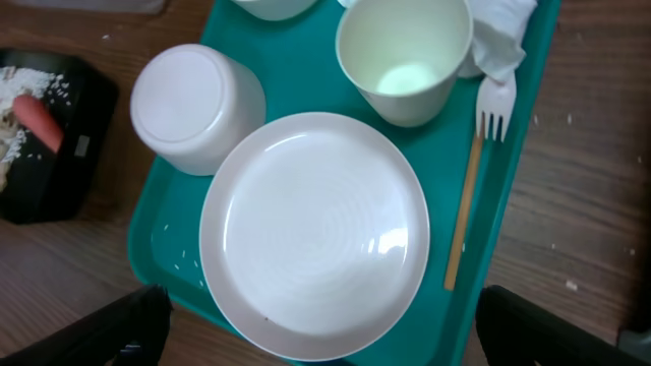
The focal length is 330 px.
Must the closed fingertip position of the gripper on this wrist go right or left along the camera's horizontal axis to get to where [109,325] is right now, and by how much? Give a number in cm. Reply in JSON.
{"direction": "left", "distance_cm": 4.5}

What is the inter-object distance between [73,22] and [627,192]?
61.3 cm

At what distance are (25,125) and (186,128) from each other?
268mm

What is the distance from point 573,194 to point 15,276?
554 mm

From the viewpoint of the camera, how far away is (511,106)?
0.749 ft

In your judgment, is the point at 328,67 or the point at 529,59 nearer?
the point at 529,59

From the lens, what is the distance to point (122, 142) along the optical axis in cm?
36.3

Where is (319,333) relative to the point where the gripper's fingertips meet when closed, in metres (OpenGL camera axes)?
(-0.002, -0.082, -0.157)

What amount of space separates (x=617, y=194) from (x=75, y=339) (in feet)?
0.929

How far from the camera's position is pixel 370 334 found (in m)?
0.227

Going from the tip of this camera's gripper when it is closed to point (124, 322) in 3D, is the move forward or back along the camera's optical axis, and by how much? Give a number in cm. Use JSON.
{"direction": "back", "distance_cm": 2.1}

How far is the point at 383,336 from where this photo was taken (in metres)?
0.238

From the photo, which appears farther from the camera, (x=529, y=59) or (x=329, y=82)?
(x=329, y=82)

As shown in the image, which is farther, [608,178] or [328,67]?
[328,67]

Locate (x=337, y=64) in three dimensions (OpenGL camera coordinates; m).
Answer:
(0.013, 0.104, -0.292)

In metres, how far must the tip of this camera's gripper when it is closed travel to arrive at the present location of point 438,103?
0.160

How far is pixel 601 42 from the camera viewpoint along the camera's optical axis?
9.15 inches

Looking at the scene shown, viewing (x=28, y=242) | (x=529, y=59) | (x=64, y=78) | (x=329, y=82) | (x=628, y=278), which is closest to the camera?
(x=628, y=278)

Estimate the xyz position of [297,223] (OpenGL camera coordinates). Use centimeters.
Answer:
(-2.1, -3.5, -27.4)

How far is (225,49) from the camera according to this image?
0.337 metres

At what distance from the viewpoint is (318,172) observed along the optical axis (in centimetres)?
27.6

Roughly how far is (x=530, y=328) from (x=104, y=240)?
1.277ft

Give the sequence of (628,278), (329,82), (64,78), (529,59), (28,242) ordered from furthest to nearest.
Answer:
1. (64,78)
2. (28,242)
3. (329,82)
4. (529,59)
5. (628,278)

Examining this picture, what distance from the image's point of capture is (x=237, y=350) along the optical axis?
275mm

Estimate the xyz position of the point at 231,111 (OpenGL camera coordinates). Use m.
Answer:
(-0.073, 0.056, -0.262)

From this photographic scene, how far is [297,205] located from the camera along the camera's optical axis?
0.909 ft

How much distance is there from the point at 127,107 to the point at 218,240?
0.673 ft
